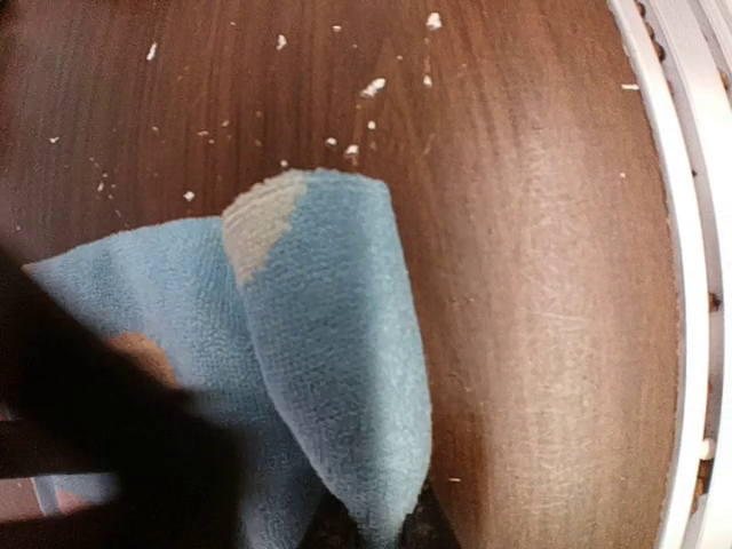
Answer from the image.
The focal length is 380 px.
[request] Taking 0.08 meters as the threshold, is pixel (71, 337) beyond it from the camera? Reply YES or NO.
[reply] YES
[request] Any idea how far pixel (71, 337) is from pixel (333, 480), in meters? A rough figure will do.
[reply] roughly 0.12 meters
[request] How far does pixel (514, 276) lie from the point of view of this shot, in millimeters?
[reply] roughly 102 millimeters
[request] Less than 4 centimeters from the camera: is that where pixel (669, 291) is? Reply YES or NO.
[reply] NO
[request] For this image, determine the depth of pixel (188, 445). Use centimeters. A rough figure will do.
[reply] roughly 11 centimeters
